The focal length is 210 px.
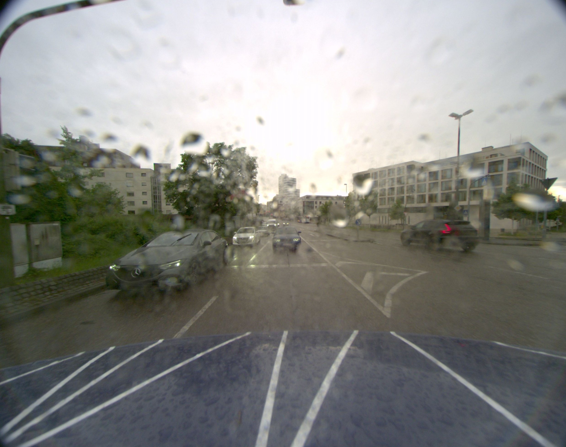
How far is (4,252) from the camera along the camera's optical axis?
425cm

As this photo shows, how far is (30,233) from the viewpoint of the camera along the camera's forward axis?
232 inches

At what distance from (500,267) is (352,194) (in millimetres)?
39634

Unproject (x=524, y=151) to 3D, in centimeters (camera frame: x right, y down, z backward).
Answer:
(5947, -1778, -5042)

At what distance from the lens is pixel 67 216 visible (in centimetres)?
767

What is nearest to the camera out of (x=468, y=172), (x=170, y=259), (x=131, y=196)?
(x=170, y=259)

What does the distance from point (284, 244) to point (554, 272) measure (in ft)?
34.3

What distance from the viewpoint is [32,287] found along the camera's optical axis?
4.91 meters

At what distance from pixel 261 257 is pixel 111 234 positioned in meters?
7.77

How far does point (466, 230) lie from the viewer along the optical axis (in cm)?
896

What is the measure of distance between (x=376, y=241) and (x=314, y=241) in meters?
5.09

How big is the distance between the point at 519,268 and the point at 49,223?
630 inches

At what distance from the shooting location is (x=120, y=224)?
438 inches

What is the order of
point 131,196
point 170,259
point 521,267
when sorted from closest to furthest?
point 170,259, point 521,267, point 131,196

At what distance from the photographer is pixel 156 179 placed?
61.8m

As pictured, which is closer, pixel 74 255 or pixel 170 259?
pixel 170 259

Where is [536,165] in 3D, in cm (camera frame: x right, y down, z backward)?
(6850, -1549, -5516)

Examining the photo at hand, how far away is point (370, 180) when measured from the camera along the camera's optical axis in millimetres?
79113

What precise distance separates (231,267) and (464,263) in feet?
30.2

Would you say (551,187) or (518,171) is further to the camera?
(518,171)

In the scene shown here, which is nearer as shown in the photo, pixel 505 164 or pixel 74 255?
pixel 74 255

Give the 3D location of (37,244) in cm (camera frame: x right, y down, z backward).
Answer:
(-699, 61, -605)

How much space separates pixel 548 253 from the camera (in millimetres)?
9919
